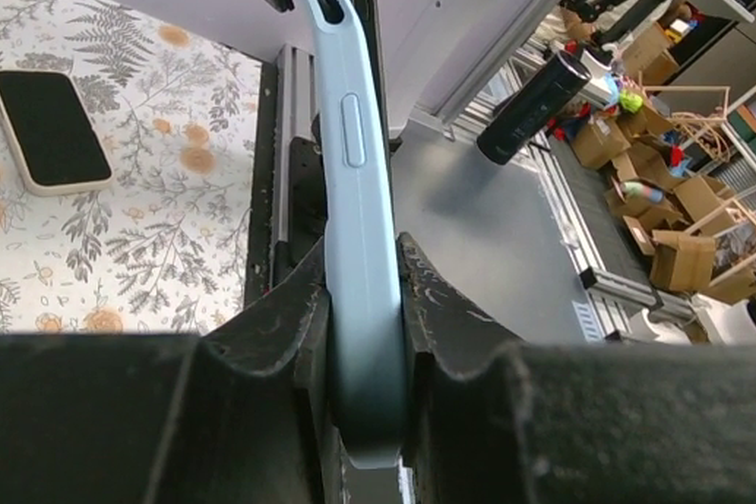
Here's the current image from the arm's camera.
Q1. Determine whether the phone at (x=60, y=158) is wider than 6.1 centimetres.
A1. Yes.

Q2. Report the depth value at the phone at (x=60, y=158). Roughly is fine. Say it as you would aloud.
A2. Fifty-two centimetres.

